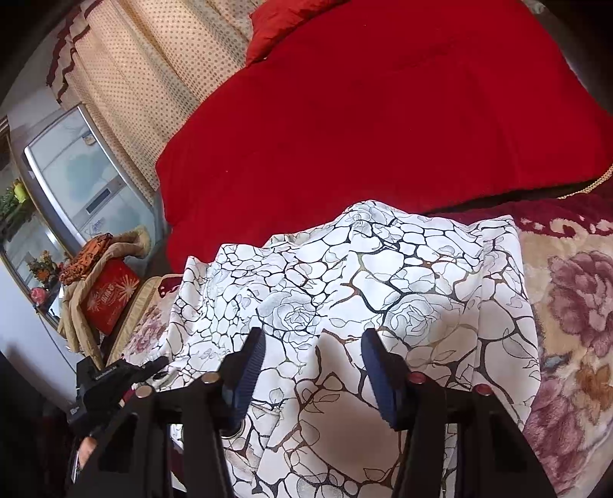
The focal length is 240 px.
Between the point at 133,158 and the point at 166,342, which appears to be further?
the point at 133,158

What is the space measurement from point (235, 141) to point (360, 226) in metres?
0.487

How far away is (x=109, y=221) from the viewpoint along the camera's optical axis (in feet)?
3.203

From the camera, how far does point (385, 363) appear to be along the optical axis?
0.090 metres

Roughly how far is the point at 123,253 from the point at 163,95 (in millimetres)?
748

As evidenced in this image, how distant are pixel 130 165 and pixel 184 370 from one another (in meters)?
1.412

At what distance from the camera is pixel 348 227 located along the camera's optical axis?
25.2 cm

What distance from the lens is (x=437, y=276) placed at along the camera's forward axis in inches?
7.15

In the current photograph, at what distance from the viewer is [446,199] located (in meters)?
0.327

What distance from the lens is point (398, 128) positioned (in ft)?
1.119

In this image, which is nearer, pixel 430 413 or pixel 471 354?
pixel 430 413

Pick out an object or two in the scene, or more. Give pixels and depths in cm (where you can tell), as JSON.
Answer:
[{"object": "red box", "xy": [107, 295], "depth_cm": 67.7}, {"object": "floral blanket", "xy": [575, 326]}, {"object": "screen", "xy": [77, 176]}, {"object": "red pillow", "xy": [283, 23]}, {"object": "red bedspread", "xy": [383, 114], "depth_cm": 34.7}]

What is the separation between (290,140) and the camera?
460mm

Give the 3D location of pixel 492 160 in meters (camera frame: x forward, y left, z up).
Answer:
(0.266, -0.300, 0.176)

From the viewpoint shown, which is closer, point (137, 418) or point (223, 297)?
point (137, 418)

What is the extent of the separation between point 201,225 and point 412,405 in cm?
74.6

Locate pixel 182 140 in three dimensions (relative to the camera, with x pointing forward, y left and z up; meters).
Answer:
(0.678, 0.463, 0.469)

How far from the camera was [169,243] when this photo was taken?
2.751 ft
